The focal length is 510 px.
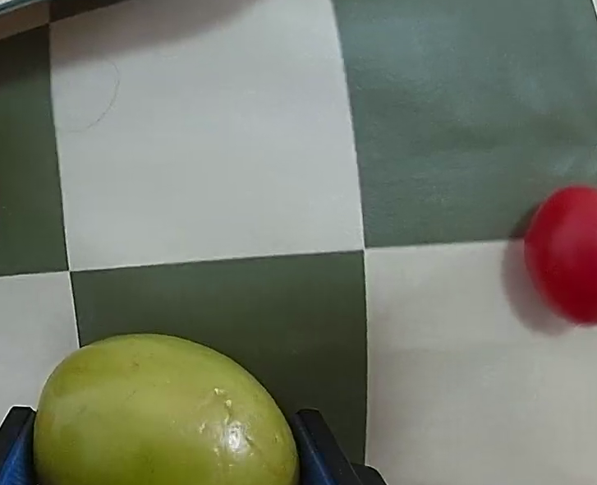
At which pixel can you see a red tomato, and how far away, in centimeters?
(582, 253), 10.2 centimeters

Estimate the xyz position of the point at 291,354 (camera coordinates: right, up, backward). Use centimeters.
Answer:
(-0.1, -2.8, -12.7)

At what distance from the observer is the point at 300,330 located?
126 millimetres

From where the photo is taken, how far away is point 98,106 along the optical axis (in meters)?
0.125

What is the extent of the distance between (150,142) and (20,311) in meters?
0.063

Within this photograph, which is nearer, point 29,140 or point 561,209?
point 561,209

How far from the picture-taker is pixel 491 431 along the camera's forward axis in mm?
125

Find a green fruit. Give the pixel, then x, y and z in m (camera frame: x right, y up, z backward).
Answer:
(164,450), at (-0.022, -0.035, -0.079)

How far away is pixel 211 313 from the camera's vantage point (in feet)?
0.417

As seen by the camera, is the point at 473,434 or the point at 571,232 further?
the point at 473,434

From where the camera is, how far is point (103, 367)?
0.285ft

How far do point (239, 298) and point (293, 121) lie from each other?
0.046 meters

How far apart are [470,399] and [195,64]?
0.112 metres

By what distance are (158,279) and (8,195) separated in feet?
0.172

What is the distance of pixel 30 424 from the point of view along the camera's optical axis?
9.1cm

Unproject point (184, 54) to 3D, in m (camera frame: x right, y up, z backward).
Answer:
(-0.027, 0.049, -0.124)

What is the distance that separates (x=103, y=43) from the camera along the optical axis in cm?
12.4

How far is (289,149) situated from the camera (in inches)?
4.88
